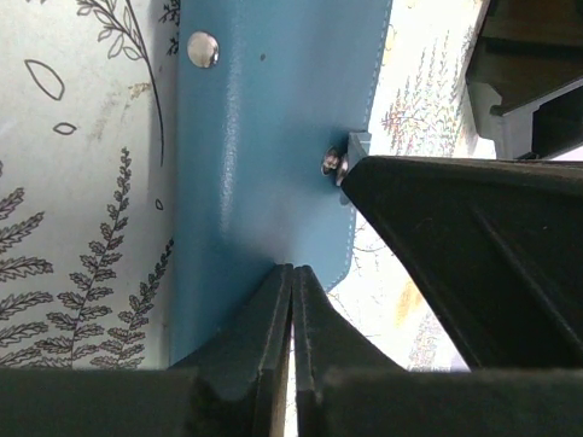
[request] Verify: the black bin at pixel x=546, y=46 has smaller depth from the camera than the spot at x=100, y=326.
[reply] no
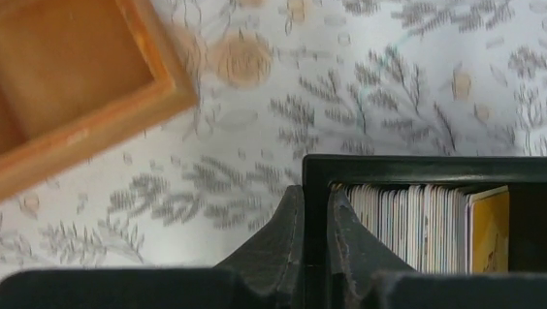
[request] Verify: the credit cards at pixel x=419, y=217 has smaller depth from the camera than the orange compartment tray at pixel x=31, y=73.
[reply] yes
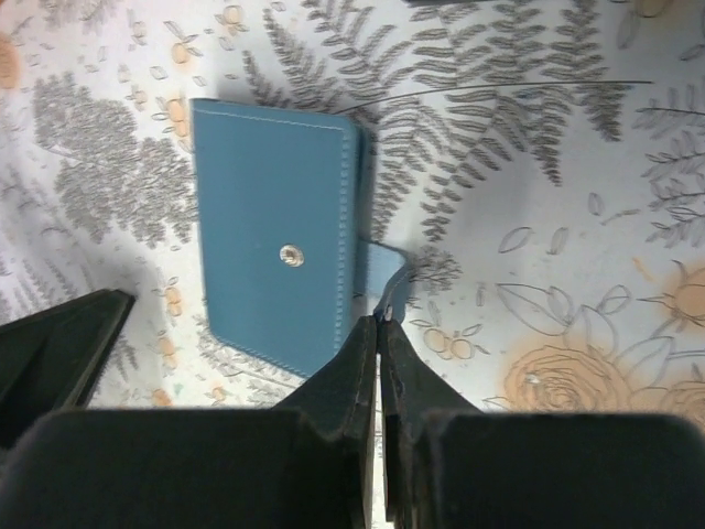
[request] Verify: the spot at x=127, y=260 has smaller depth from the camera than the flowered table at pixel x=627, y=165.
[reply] no
